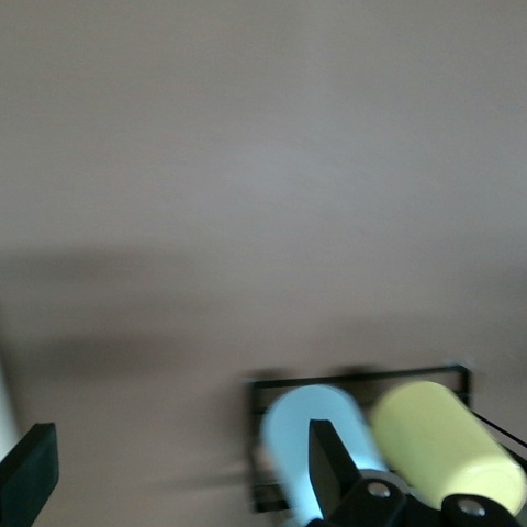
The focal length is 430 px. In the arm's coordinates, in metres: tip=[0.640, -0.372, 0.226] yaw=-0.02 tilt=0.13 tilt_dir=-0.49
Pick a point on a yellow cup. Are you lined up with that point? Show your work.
Yellow cup: at (444, 439)
Spot straight below the gripper: (172, 299)
Offset right in the image: about 0.185 m
Offset up in the image: about -0.080 m
Image right, in the arm's axes = (cos(yaw), sin(yaw)) = (cos(-0.02), sin(-0.02)) = (1.000, -0.020)
Image up, in the arm's axes = (-sin(yaw), cos(yaw)) = (0.020, 1.000)
Move = offset right * image right + offset up * image up = 0.185 * (1.000, -0.020) + (-0.080) * (0.020, 1.000) = (0.183, -0.084) m
Target = tip + move = (0.640, -0.372) + (0.183, -0.084) = (0.823, -0.456) m
Distance to move = sqrt(0.183^2 + (-0.084)^2) = 0.201 m
Lined up (within 0.02 m)? 0.201 >= 0.02, so no
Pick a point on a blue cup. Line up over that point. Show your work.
Blue cup: at (292, 426)
Spot straight below the gripper: (172, 299)
Offset right in the image: about 0.080 m
Offset up in the image: about -0.071 m
Image right, in the arm's axes = (cos(yaw), sin(yaw)) = (cos(-0.02), sin(-0.02)) = (1.000, -0.020)
Image up, in the arm's axes = (-sin(yaw), cos(yaw)) = (0.020, 1.000)
Move = offset right * image right + offset up * image up = 0.080 * (1.000, -0.020) + (-0.071) * (0.020, 1.000) = (0.079, -0.073) m
Target = tip + move = (0.640, -0.372) + (0.079, -0.073) = (0.719, -0.445) m
Distance to move = sqrt(0.079^2 + (-0.073)^2) = 0.108 m
Lined up to begin with (within 0.02 m)? 0.108 >= 0.02, so no
